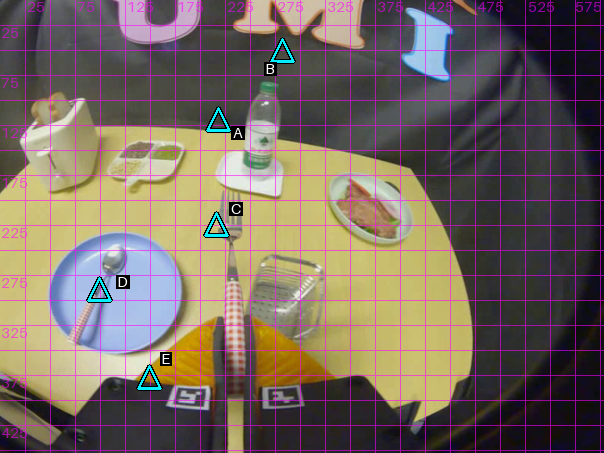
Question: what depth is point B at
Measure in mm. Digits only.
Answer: 480

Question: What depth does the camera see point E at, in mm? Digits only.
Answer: 64

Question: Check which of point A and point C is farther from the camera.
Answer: point A

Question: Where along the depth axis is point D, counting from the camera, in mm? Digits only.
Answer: 251

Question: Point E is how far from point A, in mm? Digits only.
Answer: 740

